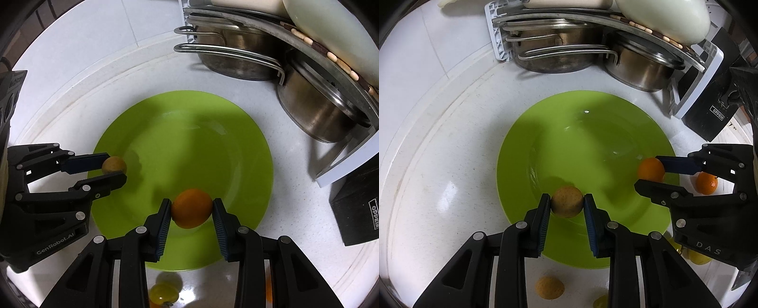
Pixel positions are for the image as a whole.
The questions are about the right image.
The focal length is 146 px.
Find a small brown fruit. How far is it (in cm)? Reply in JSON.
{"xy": [567, 201], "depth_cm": 11.0}
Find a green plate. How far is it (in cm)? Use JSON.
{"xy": [592, 123], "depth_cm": 19.0}
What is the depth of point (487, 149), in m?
0.176
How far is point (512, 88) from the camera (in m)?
0.228
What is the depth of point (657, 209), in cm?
13.6
